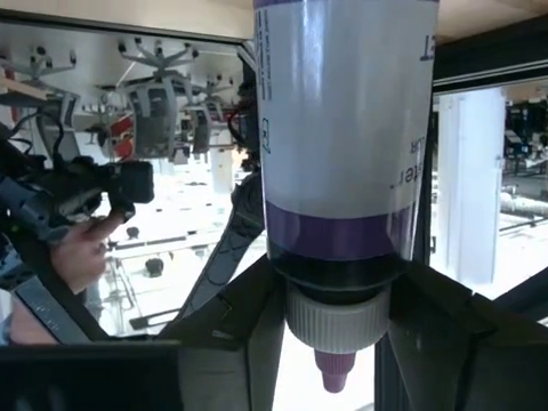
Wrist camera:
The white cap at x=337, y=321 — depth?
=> 0.084 metres
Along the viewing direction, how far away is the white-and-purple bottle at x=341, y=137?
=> 0.069 metres
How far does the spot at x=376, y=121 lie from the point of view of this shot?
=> 0.068 metres
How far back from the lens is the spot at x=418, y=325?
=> 0.075 metres
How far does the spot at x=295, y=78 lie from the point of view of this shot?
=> 0.069 metres
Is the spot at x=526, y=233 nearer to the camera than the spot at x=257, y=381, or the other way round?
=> the spot at x=257, y=381
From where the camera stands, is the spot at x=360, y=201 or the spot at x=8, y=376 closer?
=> the spot at x=8, y=376
